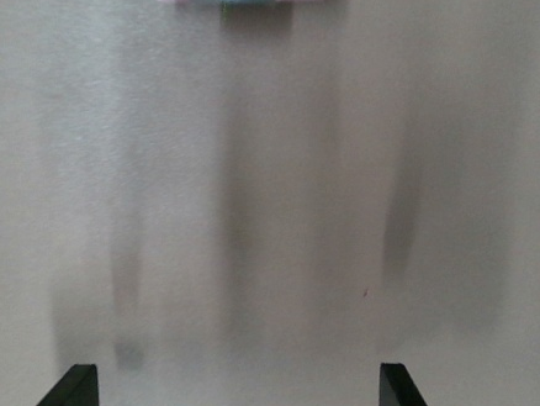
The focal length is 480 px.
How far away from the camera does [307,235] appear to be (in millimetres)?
159

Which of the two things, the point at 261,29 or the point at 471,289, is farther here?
the point at 471,289

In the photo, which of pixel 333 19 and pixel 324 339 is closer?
pixel 333 19

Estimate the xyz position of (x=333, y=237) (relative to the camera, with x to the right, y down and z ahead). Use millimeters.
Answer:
(21, 11, 160)

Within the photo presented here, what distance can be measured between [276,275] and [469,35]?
9.9cm

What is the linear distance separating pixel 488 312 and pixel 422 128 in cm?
7.1

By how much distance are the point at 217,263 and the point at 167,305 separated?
0.02 meters

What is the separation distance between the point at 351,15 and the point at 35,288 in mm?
133

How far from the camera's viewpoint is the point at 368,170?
156mm

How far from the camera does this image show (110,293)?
15.8 centimetres

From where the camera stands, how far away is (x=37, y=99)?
0.14 meters

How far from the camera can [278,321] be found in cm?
16.4

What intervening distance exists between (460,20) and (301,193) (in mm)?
74

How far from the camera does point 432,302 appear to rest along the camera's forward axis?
167mm

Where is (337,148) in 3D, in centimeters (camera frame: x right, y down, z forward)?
(2.2, -1.7, 15.4)

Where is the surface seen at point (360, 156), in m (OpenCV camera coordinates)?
(0.029, -0.015, 0.155)

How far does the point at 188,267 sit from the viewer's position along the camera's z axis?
0.16m

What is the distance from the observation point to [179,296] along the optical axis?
0.16 m

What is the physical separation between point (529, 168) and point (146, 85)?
0.13 metres

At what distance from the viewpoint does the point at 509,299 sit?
16.9 centimetres
